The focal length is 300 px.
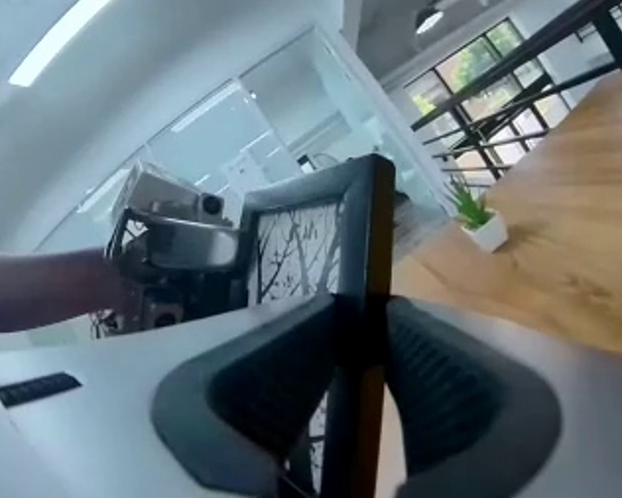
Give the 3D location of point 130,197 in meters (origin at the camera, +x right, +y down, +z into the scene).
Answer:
(-0.145, -0.033, 0.226)

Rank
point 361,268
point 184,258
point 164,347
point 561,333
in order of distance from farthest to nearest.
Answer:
point 561,333 → point 184,258 → point 361,268 → point 164,347

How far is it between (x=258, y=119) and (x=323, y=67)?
0.987 m

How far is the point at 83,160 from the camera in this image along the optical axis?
268.7 centimetres

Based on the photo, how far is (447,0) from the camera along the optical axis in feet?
10.450

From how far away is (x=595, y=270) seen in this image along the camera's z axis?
0.745 ft

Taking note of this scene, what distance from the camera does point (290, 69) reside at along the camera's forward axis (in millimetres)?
2705

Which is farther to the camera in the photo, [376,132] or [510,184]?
[376,132]

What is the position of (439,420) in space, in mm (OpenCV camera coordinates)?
(35, 52, 82)

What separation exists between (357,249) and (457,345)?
2.02 inches

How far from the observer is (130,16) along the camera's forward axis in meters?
2.008

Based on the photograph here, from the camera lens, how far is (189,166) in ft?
8.739

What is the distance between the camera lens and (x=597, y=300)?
8.17 inches

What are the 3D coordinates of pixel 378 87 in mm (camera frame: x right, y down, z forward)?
(584, -1409, 2304)

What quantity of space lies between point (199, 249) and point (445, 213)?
9.376 feet

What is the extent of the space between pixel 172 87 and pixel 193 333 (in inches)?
120.78

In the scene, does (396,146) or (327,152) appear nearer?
(396,146)

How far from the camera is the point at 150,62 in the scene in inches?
93.93

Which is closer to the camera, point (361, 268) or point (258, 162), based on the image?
point (361, 268)

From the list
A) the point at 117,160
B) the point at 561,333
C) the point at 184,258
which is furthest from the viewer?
the point at 117,160

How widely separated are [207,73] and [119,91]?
974mm

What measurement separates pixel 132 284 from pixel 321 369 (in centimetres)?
18.5

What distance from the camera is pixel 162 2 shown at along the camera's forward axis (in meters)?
2.040
